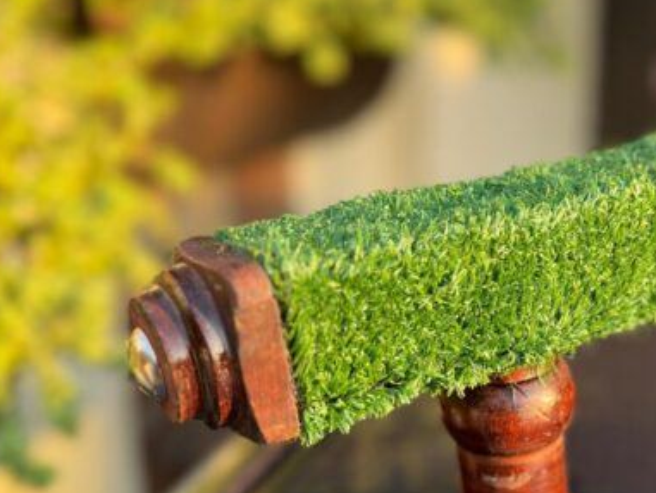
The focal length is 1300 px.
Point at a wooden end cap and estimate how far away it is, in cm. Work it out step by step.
Pixel: (216, 343)
Edges: (174, 252), (264, 442)
Apparent span = sqrt((264 - 174)^2 + (442 - 252)^2) = 210 px
Physical span: about 6.2 cm
Distance from the camera = focal length * physical span / apparent span = 1300 * 6.2 / 210 = 38.4 cm
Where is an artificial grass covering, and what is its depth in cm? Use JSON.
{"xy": [496, 269], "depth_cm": 40.9}
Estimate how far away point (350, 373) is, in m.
0.400
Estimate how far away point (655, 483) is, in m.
0.648
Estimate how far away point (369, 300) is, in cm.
39.2
